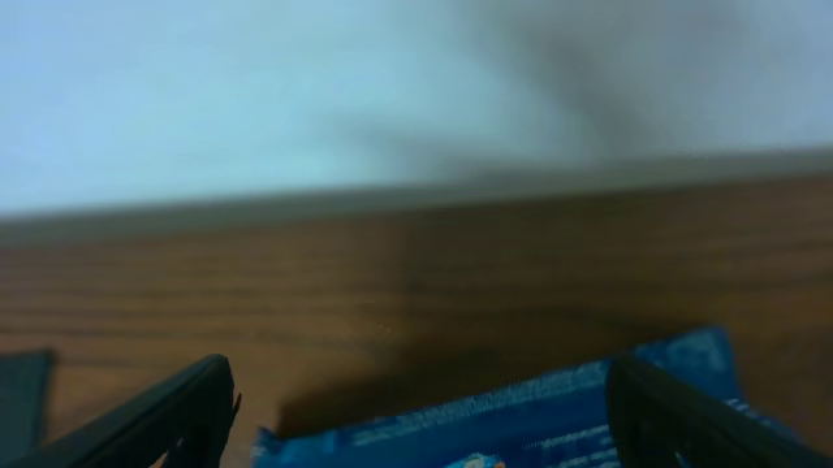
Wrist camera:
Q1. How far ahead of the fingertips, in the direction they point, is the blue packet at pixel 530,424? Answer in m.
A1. 0.041 m.

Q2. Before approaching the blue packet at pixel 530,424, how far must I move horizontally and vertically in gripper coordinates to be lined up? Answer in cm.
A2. Right by 4.3 cm, down by 5.9 cm.

